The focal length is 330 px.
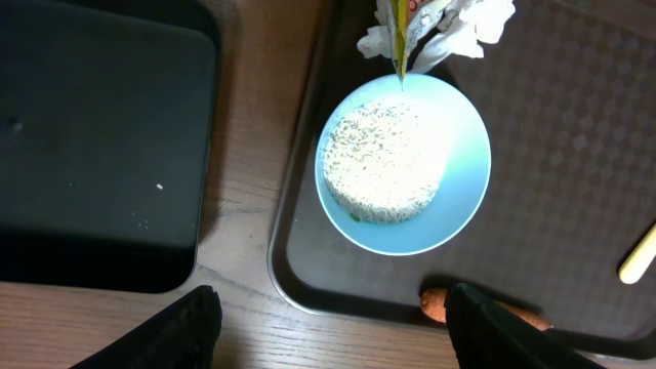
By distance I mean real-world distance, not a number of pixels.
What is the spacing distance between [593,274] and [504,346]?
321 mm

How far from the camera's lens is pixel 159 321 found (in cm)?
7.0

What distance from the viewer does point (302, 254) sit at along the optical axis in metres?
0.266

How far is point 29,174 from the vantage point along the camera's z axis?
0.229 m

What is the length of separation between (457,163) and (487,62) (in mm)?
87

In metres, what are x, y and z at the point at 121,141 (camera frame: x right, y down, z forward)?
(-0.148, -0.031, 0.234)

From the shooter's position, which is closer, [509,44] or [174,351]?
[174,351]

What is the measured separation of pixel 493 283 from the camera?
0.295 m

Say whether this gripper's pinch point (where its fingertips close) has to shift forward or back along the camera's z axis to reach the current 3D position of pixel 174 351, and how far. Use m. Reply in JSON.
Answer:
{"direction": "back", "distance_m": 0.021}

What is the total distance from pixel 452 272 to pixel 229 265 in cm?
18.7

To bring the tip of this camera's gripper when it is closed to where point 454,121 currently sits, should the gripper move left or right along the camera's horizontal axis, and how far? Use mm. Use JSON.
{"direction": "right", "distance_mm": 89}

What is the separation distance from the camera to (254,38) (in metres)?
0.236

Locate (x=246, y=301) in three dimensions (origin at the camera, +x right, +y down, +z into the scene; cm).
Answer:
(-6.8, 9.4, 26.7)

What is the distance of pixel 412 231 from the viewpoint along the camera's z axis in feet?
0.817

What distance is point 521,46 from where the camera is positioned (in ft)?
0.867

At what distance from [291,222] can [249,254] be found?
4.2 cm

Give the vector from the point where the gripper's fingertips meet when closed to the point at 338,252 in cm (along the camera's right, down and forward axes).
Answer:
(0.7, 2.1, 17.4)

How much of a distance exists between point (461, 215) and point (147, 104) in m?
0.234

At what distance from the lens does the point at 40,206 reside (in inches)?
9.20

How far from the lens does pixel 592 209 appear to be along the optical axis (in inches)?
11.70

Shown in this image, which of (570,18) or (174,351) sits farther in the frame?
(570,18)

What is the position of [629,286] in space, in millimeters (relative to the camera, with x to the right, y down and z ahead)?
(287, 97, 317)

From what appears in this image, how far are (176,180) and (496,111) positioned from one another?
0.839 feet

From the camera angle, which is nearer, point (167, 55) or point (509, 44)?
point (167, 55)

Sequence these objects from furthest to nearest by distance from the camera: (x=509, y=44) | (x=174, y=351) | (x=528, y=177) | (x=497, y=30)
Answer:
(x=528, y=177), (x=509, y=44), (x=497, y=30), (x=174, y=351)

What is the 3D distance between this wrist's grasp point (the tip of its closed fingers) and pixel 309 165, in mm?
167

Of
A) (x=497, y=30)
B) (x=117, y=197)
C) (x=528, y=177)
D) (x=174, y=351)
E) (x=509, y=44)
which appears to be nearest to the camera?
(x=174, y=351)
